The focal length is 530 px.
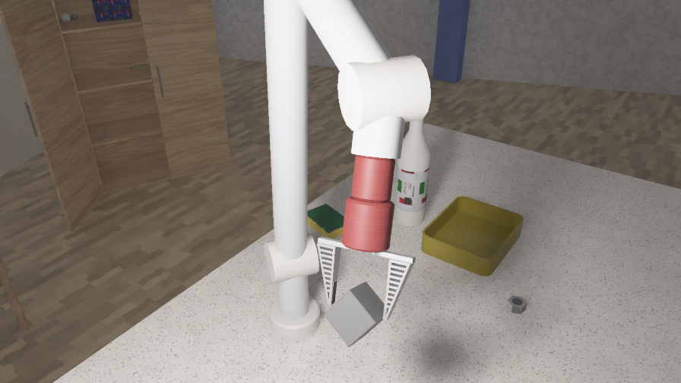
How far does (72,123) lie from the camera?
8.293ft

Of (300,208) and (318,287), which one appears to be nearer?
(300,208)

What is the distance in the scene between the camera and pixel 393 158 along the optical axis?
578 millimetres

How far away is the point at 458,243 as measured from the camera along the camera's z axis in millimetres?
1234

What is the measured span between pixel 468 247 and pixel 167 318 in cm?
66.7

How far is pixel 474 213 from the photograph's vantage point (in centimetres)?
133.1

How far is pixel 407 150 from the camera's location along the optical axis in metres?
1.211

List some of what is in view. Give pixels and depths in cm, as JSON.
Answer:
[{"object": "block", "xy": [356, 313], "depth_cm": 59.6}, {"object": "nut", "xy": [516, 305], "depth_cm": 103.7}, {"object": "sponge", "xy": [326, 221], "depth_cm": 126.8}, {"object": "tray", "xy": [472, 235], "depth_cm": 126.2}]

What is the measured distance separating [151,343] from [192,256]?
1450 mm

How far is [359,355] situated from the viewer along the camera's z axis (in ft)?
3.124

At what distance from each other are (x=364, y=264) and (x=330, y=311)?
56.6 cm

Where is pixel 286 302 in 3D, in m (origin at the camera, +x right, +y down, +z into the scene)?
(-0.098, 0.200, 0.962)

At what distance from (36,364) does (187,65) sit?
1.560 m

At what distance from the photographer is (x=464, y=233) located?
49.91 inches

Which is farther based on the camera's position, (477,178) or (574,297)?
(477,178)

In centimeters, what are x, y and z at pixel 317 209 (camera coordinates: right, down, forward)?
(-5.7, 4.4, 131.4)

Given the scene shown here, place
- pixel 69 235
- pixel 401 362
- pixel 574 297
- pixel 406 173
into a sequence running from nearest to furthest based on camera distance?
pixel 401 362
pixel 574 297
pixel 406 173
pixel 69 235

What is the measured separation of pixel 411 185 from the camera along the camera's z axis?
1.243m
